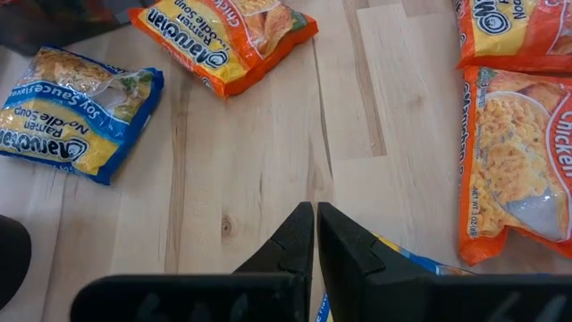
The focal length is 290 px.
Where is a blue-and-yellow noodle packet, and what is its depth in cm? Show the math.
Location: (82, 102)
Opposite edges: (61, 169), (92, 59)
Size in the image = √((92 − 61)² + (169 − 59)²) = 114 px
Real size ≈ 10.3 cm
Distance from the camera = focal length × real size ÷ size in the image = 290 × 10.3 ÷ 114 = 26.2 cm
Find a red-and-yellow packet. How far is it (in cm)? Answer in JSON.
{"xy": [515, 31], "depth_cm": 21.5}
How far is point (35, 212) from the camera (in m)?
0.247
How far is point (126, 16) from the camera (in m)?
0.310
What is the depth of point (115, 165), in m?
0.237
